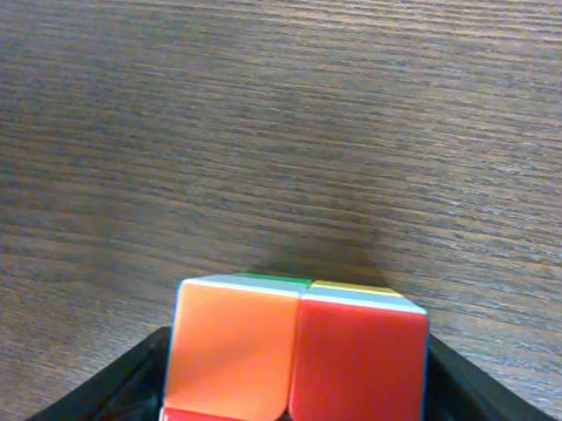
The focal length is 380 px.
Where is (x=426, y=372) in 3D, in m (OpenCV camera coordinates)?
(0.030, 0.033, 0.077)

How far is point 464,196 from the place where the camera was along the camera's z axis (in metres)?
0.120

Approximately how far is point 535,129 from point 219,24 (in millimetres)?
114

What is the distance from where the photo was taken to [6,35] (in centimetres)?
15.1

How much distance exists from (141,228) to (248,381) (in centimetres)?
7.9

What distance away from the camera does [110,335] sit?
0.428ft

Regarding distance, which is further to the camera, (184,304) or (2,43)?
(2,43)

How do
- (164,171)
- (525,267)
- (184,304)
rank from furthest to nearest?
(164,171)
(525,267)
(184,304)

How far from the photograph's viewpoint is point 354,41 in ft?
0.429

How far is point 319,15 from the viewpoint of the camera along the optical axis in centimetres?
13.4

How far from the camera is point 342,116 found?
12.8 centimetres

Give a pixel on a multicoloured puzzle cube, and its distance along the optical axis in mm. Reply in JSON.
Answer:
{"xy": [298, 344], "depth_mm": 72}

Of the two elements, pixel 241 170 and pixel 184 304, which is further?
pixel 241 170

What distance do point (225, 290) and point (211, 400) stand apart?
2.1 centimetres

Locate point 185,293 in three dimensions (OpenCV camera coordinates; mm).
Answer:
(-19, 16, 76)

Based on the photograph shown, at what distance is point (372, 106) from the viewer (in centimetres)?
12.7

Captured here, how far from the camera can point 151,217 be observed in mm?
133

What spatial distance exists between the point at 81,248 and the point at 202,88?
0.071 meters
